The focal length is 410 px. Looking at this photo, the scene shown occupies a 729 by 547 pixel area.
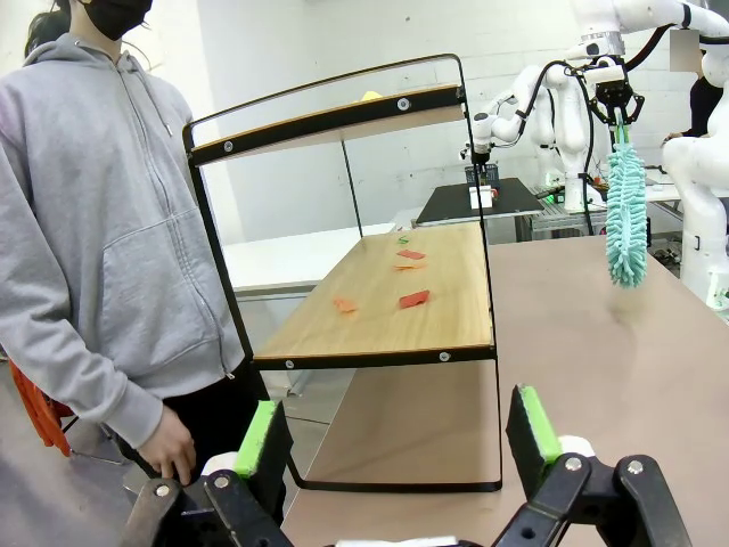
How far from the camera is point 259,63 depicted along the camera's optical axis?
2.219 metres

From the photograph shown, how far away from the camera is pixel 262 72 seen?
2244 mm

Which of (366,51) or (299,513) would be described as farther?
(366,51)

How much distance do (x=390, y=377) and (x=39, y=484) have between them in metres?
2.311

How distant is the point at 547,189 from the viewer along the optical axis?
85.80 inches

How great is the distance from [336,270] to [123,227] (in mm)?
302

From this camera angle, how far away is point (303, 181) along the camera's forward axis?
102.94 inches

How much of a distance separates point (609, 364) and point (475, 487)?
26.8 cm

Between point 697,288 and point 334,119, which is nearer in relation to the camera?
point 334,119

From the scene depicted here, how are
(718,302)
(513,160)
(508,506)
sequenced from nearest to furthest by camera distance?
(508,506)
(718,302)
(513,160)

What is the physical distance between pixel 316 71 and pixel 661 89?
300.5 centimetres

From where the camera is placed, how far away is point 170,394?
0.535 metres

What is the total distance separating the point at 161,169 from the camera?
0.562 metres

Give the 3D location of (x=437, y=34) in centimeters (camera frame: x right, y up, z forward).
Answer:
(59.3, 202.4, 295.8)

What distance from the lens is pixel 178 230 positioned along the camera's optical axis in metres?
0.576

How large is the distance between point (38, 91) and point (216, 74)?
1.633 meters

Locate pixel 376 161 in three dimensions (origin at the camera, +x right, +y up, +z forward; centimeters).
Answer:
(8.8, 100.3, 338.9)

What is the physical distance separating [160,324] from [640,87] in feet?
12.322

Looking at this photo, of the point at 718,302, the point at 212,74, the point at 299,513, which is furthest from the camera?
the point at 212,74

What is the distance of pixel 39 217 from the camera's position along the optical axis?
0.407 meters

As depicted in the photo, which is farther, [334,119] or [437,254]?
[437,254]

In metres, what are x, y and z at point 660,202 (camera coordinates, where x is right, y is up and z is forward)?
(1.486, 0.393, 1.689)

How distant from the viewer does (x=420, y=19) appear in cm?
294.2
